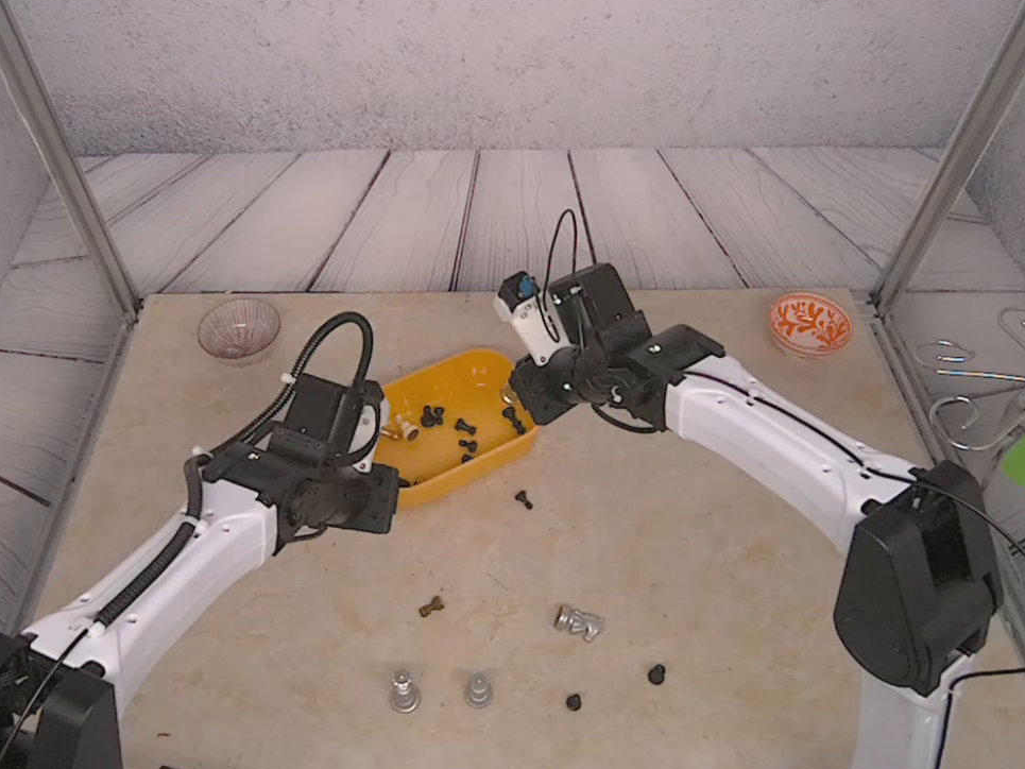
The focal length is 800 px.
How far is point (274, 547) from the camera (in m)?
0.604
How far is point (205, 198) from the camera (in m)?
1.135
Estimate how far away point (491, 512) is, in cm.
100.3
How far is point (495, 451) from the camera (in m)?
0.986
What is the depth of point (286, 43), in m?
0.971
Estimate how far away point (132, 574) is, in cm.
50.3
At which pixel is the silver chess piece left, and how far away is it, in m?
(404, 699), 0.837 m
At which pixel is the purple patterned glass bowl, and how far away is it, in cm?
(238, 327), 116.7 cm
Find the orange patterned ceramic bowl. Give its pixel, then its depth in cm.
(810, 326), 116.3 cm
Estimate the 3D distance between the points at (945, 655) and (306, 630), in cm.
63.7
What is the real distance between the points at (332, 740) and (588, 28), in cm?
84.8
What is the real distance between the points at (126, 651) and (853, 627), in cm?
45.9
